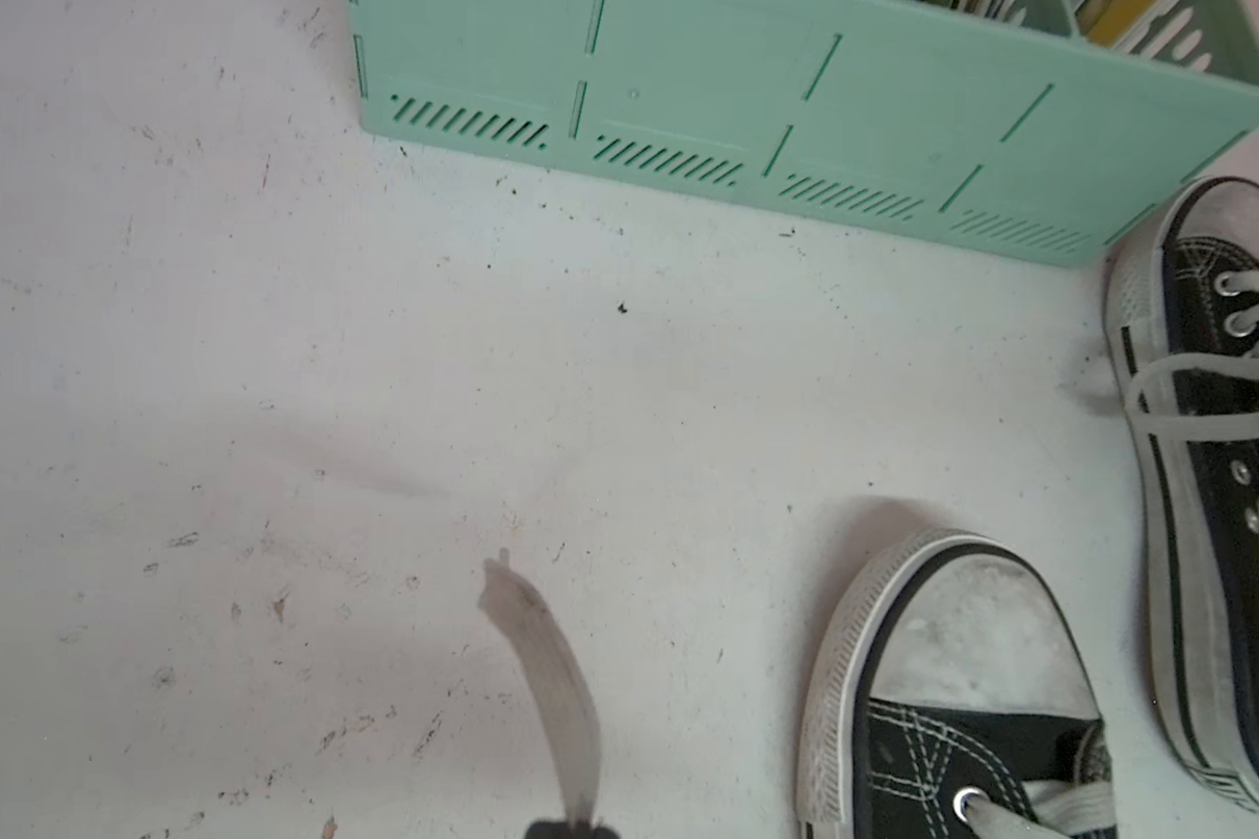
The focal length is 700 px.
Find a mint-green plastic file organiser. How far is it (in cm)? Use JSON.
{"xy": [556, 43], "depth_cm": 23.8}
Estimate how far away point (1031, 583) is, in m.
0.213
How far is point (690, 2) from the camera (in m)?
0.222
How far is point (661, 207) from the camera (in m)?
0.289
